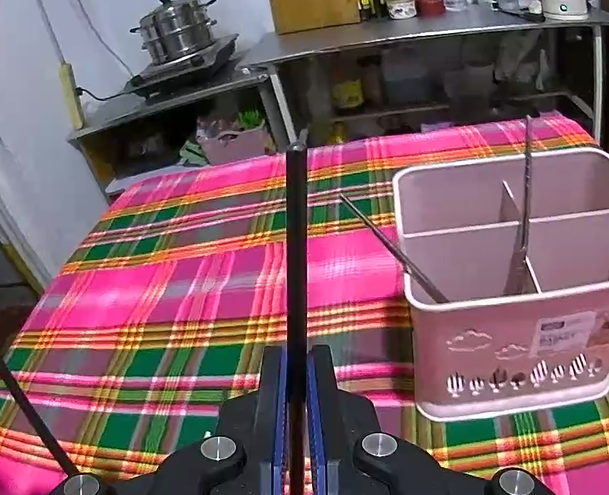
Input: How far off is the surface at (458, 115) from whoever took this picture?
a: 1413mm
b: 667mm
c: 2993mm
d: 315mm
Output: a
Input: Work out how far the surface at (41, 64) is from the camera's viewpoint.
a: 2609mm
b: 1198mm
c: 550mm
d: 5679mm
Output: b
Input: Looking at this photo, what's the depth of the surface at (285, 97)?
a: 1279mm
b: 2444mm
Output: a
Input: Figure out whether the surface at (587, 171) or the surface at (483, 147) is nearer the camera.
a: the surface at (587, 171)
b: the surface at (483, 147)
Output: a
